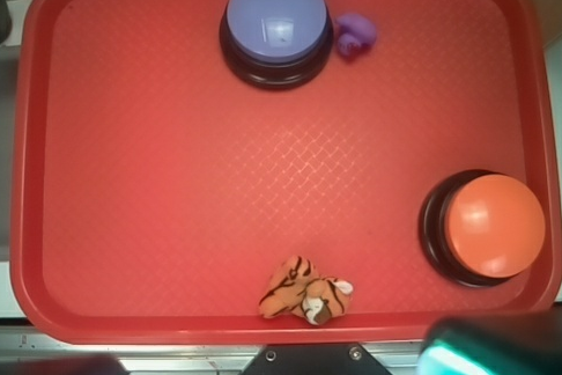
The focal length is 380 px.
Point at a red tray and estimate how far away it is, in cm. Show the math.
Position in the image: (163, 190)
Endpoints: (15, 151), (554, 151)
Span in the image = 554 - 15 = 539 px
True span ~ 41.1 cm
Distance = focal length * true span / span in the image = 380 * 41.1 / 539 = 29.0 cm
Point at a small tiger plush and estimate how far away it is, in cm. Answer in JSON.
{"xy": [304, 292], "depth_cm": 26.5}
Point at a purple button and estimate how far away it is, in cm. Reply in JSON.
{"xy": [274, 23], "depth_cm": 26.6}
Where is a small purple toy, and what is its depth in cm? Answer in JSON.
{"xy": [356, 36], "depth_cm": 27.7}
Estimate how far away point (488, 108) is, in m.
0.302
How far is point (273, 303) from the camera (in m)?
0.267
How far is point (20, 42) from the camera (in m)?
0.295
